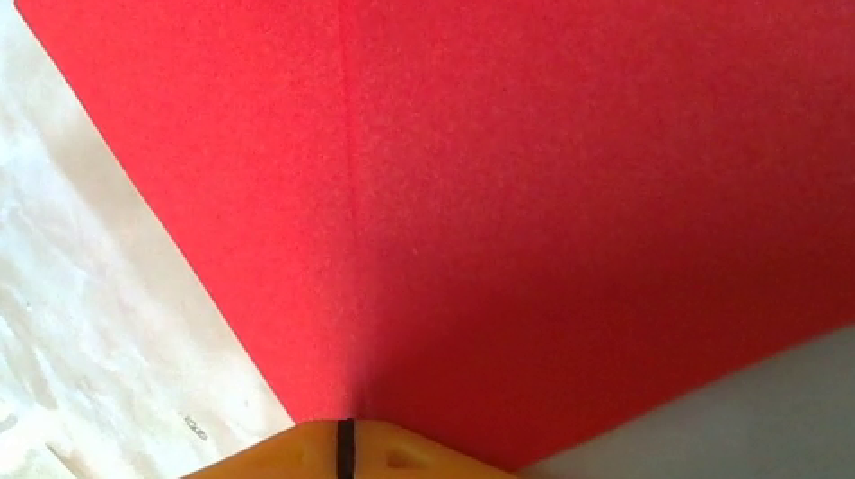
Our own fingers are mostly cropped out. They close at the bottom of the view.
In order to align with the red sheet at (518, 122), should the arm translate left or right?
right
